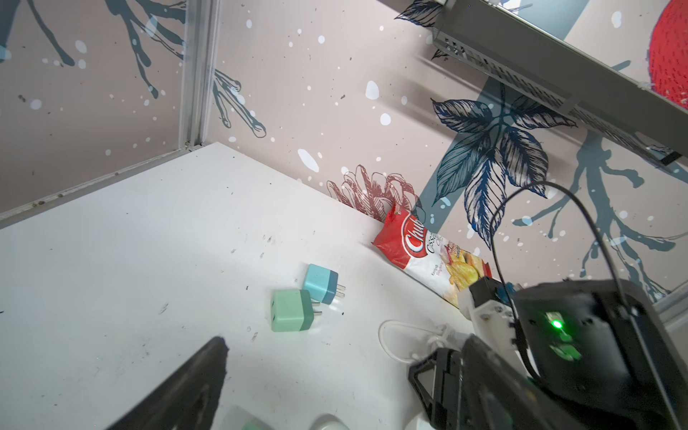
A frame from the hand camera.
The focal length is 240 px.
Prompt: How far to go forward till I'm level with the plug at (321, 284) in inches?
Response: 7.7in.

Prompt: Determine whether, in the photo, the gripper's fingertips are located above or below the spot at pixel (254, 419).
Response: Above.

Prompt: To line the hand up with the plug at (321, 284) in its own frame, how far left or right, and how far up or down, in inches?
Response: Left: 1.0in, down: 5.8in.

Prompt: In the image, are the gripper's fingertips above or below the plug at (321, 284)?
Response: Below.

